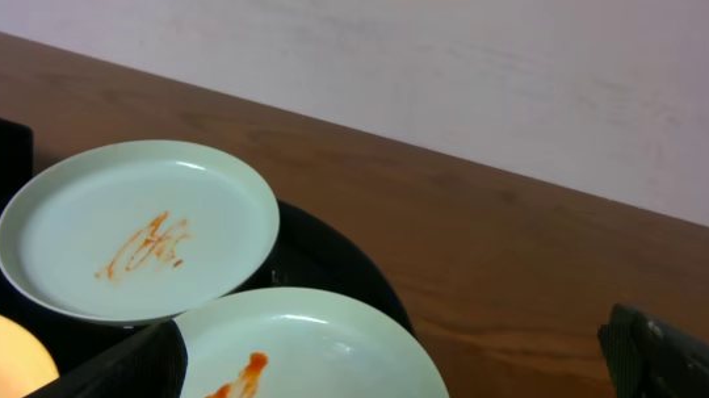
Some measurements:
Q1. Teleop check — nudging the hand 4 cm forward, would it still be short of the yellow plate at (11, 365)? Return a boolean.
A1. True

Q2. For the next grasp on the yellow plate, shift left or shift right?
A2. Left.

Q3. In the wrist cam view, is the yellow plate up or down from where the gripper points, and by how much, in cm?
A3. 10.6 cm down.

